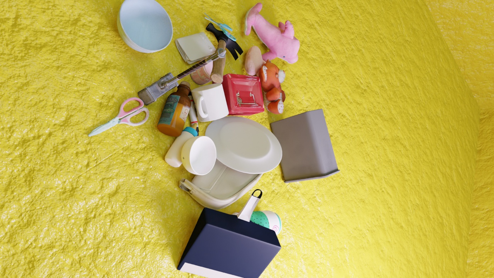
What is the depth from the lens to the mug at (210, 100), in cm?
102.1
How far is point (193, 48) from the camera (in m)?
1.07
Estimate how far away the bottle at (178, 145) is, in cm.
99.0
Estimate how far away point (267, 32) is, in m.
1.21
